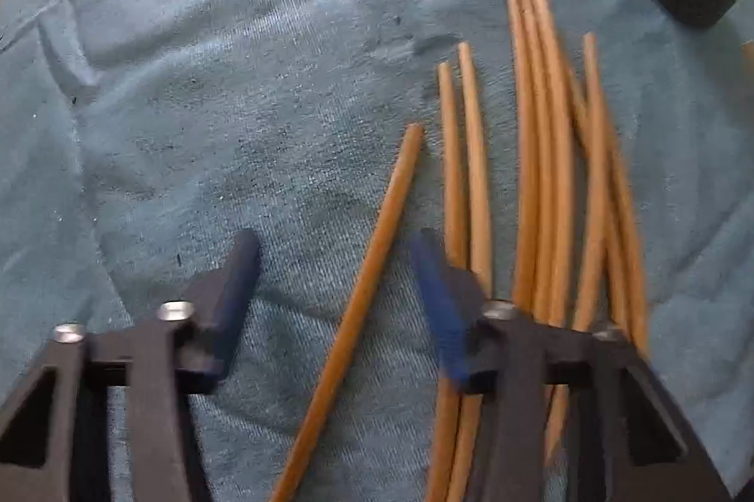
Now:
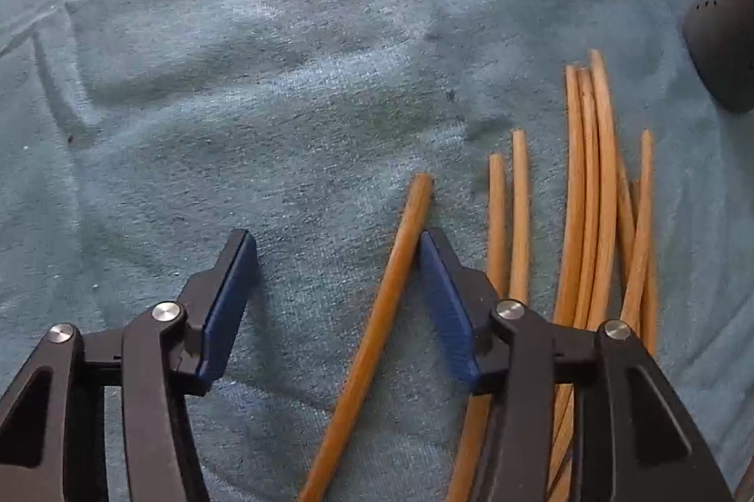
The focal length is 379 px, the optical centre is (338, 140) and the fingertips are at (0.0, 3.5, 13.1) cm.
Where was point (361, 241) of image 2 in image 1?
[325, 146]
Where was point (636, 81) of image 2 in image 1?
[582, 2]
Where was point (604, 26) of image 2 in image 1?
out of view
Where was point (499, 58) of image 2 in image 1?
out of view
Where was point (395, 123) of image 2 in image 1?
[351, 48]
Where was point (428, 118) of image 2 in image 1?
[380, 40]
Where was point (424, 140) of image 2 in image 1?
[377, 58]
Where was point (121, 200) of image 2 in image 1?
[118, 140]
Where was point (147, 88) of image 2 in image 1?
[139, 47]
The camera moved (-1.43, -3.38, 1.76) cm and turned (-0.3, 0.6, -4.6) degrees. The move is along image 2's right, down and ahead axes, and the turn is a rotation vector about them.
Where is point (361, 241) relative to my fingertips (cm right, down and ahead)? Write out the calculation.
In image 1: (325, 146)
Lens distortion: small
Corrected for the turn = (325, 146) rotated by (0.3, -0.6, 4.6) degrees = (321, 143)
Parallax in y = 143 − 241 = -98 px
Pixels from centre = 143 − 140 = 3 px
Depth = (focal length × move down − pixels from centre × move ahead) ÷ parallax = (379 × (-3.38) − 3 × 1.76) ÷ (-98) = (-1281.02 − 5.28) ÷ (-98) = -1286.3 ÷ (-98) = 13.1 cm
Right of the camera = (x − centre x) × depth ÷ focal length = (361 − 338) × 13.1 ÷ 379 = 0.8 cm
Down from the camera = (y − centre y) × depth ÷ focal length = (241 − 140) × 13.1 ÷ 379 = 3.5 cm
Offset = (right, down, depth) − fingertips = (0.8, 3.5, 13.1) − (0.0, 3.5, 13.1) = (0.8, 0.0, 0.0) cm
Between the fingers? yes
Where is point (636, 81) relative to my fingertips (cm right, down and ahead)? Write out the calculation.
In image 1: (582, 2)
Lens distortion: too large to triangulate
Depth by eye ≈ 13.9 cm
Right of the camera ≈ 14.4 cm
Down from the camera ≈ -2.8 cm
Offset = (right, down, depth) − fingertips = (14.4, -2.8, 13.9) − (0.0, 3.5, 13.1) = (14.4, -6.3, 0.8) cm
Between the fingers? no
